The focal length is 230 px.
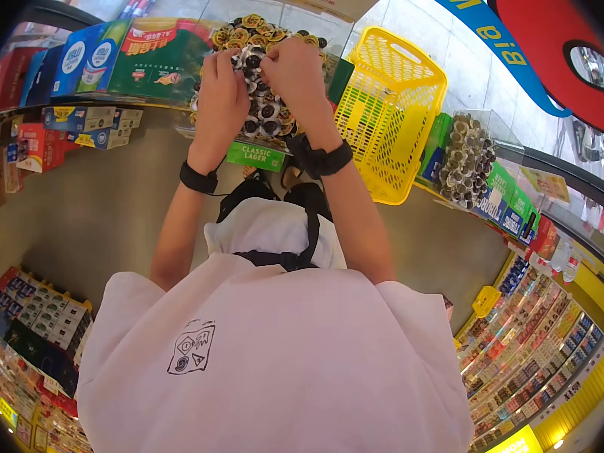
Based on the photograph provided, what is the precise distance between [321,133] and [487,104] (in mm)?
2088

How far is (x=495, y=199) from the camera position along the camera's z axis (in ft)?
2.207

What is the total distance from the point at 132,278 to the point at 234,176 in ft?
3.783

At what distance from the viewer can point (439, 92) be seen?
1.718 feet

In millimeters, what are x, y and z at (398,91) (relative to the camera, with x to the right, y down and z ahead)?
(345, -491, 682)

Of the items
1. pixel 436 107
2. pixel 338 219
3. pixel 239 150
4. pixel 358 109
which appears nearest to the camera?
pixel 338 219

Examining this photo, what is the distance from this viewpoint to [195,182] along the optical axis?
312 millimetres

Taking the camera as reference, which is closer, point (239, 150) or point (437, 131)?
point (437, 131)

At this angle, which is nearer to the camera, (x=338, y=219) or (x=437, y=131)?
(x=338, y=219)

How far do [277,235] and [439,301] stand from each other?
0.302 m

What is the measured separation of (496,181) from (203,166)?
3.110 feet

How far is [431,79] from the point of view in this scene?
0.539 m

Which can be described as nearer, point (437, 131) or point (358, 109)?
point (437, 131)

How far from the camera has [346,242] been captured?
34.3 centimetres

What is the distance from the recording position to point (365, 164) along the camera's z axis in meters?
0.814

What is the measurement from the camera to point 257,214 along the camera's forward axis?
0.462 meters

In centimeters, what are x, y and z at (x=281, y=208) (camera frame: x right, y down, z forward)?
(-4.3, -3.8, 47.8)

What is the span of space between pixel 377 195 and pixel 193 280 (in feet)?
1.894

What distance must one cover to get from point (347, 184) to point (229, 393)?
285 millimetres

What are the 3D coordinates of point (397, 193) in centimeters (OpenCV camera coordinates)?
(28.7, -10.1, 65.4)

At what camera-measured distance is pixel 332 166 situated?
27.7cm

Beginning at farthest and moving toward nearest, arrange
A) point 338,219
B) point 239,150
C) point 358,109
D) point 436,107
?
point 239,150, point 358,109, point 436,107, point 338,219

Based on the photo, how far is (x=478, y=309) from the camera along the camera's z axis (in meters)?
2.074
